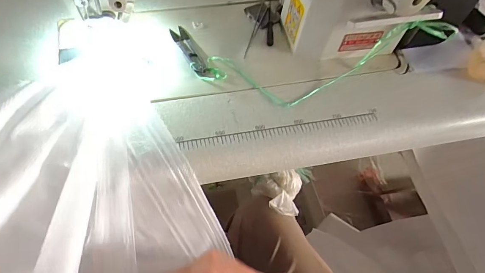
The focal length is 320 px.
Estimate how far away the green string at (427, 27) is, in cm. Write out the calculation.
Edges: (209, 64), (448, 23)
Actual span ≈ 31.6 cm
Span in pixels = √((448 − 209)² + (64 − 23)²) = 242 px
Distance from the camera = focal length × actual span / span in pixels = 320 × 31.6 / 242 = 41.8 cm
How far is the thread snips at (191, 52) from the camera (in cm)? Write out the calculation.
Edges: (178, 25), (212, 79)
Actual span ≈ 8.6 cm
Span in pixels = √((212 − 178)² + (79 − 25)²) = 64 px
Distance from the camera = focal length × actual span / span in pixels = 320 × 8.6 / 64 = 43.0 cm
